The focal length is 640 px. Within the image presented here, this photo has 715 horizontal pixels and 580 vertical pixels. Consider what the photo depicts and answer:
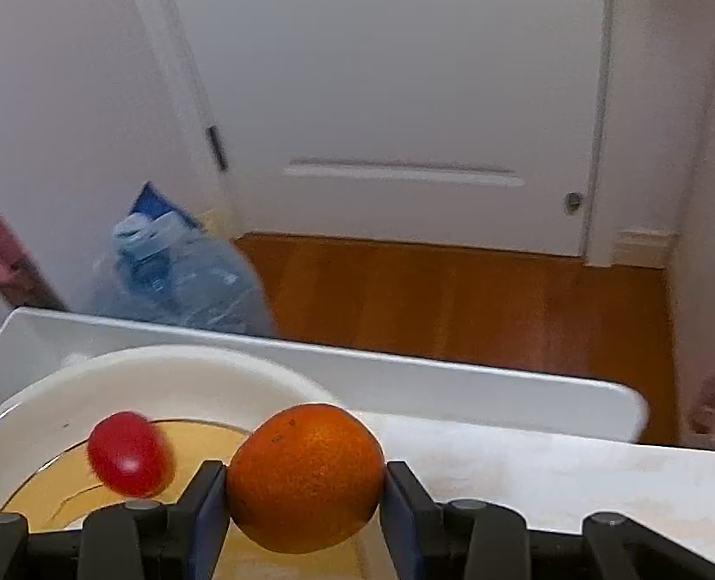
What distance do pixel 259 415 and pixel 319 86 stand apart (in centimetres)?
99.7

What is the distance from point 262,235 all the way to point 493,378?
1.299 metres

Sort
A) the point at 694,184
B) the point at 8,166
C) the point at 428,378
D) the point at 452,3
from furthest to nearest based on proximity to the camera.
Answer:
1. the point at 694,184
2. the point at 452,3
3. the point at 8,166
4. the point at 428,378

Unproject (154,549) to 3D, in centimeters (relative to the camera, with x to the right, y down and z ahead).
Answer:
(-3.1, 4.0, 9.0)

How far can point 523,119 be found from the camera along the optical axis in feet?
3.603

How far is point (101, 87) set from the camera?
1.000m

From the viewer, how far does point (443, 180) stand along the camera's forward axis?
4.097ft

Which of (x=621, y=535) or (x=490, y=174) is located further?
(x=490, y=174)

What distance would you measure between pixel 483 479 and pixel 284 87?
3.446ft

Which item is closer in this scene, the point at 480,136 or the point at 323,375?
the point at 323,375

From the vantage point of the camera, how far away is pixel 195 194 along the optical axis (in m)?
1.357

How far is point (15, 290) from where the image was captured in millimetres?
433

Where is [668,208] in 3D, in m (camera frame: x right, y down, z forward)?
(0.615, -0.167, 1.158)

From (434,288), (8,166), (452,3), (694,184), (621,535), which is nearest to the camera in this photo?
(621,535)

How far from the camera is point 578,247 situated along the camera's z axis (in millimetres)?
1284

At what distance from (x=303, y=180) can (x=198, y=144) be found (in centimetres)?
23.3

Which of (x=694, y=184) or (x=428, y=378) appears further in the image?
(x=694, y=184)

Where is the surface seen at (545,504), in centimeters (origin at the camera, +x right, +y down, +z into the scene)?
(7.0, 7.7, 21.7)

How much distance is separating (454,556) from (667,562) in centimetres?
3.3

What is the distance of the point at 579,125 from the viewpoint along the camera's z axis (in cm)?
107.6

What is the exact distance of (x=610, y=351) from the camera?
3.783 ft

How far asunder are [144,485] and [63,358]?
8.2cm

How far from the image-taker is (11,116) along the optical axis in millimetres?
806
